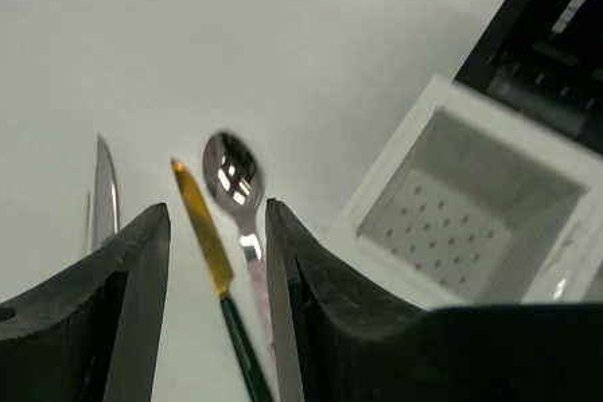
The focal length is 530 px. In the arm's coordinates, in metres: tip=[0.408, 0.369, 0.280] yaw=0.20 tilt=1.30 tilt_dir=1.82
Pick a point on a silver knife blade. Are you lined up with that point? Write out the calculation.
Silver knife blade: at (105, 214)
Where the gripper would land if lowered straight down: (294, 315)
Gap right in the picture ≈ -0.145 m
Gap up in the picture ≈ 0.079 m
Picture right, in the arm's axes = (cos(yaw), sin(yaw)) = (cos(0.20), sin(0.20)) = (0.980, 0.199)
Picture up, in the arm's axes = (-sin(yaw), cos(yaw)) = (-0.199, 0.980)
Move = gap right × picture right + gap up × picture up = -0.145 × (0.980, 0.199) + 0.079 × (-0.199, 0.980) = (-0.158, 0.049) m
Goal = tip + move = (0.408, 0.369) + (-0.158, 0.049) = (0.250, 0.418) m
Distance to move = √((-0.158)² + 0.049²) = 0.165 m
Lined up (within 0.02 m)? 0.165 ≥ 0.02, so no
